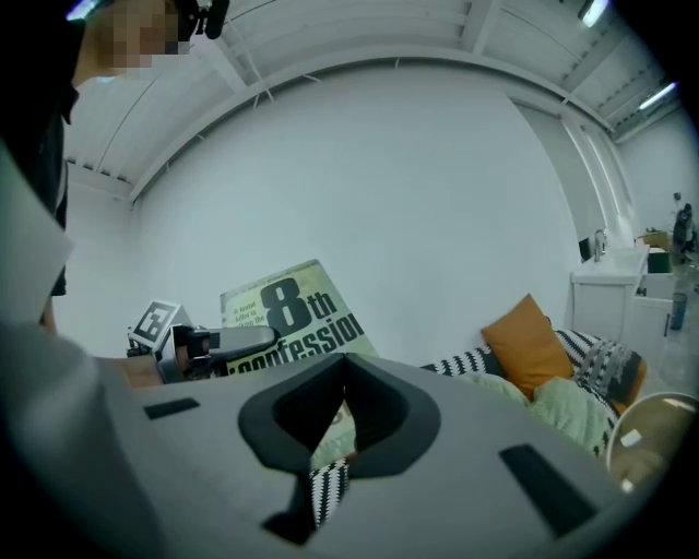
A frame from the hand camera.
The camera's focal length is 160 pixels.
Relative to the camera, the point at x=468, y=273 sits at a depth of 72.5 cm.
Relative to the camera, the point at x=243, y=182 sits at a depth of 89.7 cm.
Relative to the camera, the point at x=471, y=335 sits at a depth of 71.2 cm.
Relative to the camera, the point at x=422, y=280 sits at a depth of 75.5 cm.
Relative to the camera, the point at x=288, y=183 sits at a depth of 85.2 cm.
Relative to the camera, the point at x=360, y=141 sits at a depth of 79.3 cm.
The depth of the point at x=205, y=294 is 91.5 cm.
